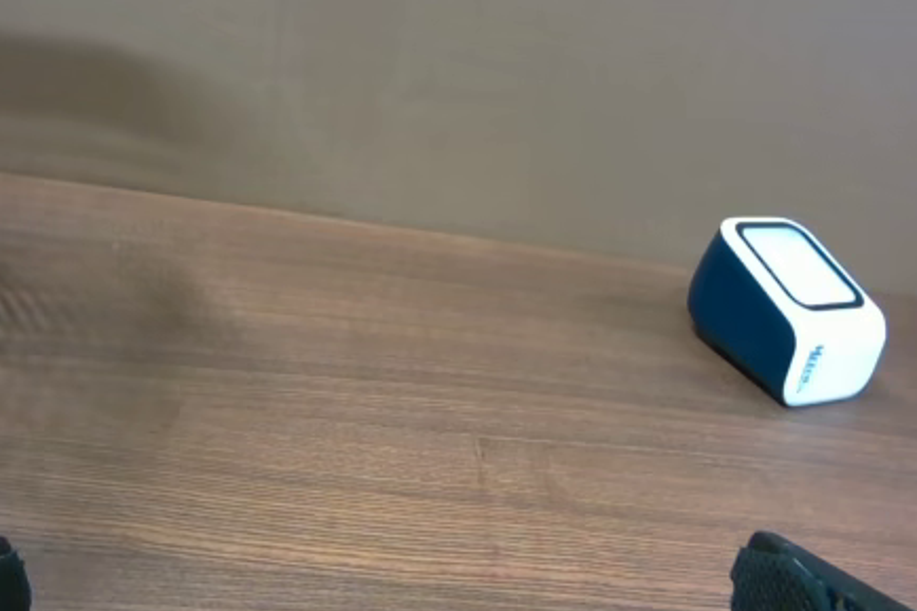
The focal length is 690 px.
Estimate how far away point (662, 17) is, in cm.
53.1
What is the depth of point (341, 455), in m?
0.360
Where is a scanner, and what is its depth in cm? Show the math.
Position in the image: (784, 309)
Edges: (709, 247), (869, 378)
Size in the image = sqrt((869 - 709)^2 + (378 - 247)^2) = 207 px
True size ≈ 14.0 cm
Distance = focal length * true size / size in the image = 690 * 14.0 / 207 = 46.7 cm
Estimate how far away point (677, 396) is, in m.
0.454
